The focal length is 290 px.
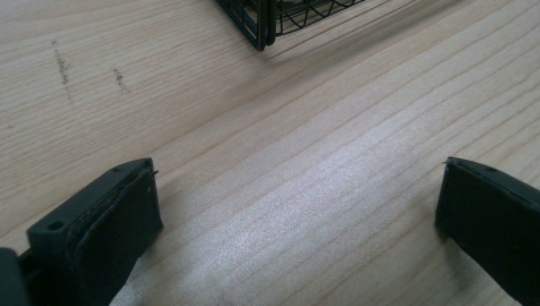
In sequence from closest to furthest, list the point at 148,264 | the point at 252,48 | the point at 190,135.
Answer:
1. the point at 148,264
2. the point at 190,135
3. the point at 252,48

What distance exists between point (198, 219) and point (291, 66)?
0.258ft

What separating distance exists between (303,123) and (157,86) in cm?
6.7

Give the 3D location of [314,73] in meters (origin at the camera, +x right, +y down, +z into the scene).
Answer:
(0.020, -0.036, 0.130)

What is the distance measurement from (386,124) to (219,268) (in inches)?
3.32

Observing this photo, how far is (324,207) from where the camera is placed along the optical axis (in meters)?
0.102

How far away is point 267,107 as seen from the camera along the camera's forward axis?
122 mm

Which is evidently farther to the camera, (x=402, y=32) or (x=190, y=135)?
(x=402, y=32)

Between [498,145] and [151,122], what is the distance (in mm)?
140

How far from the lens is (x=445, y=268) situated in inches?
3.67

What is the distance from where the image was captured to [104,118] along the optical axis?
120 mm

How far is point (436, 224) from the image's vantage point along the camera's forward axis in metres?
0.100

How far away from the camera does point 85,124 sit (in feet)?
0.388

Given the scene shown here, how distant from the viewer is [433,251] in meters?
0.096

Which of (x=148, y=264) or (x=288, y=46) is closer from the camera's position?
(x=148, y=264)

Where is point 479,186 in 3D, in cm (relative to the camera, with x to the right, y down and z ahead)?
(5.3, 0.9, 7.3)

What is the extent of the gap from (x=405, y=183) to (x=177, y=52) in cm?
11.6

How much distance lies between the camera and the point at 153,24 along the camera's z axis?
145 mm

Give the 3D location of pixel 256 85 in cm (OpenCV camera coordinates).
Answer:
(-0.6, -3.0, 12.7)

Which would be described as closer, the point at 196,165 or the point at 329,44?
the point at 196,165

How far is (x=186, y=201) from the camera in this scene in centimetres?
10.4

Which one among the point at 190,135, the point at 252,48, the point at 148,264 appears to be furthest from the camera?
the point at 252,48

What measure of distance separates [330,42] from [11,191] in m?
0.147
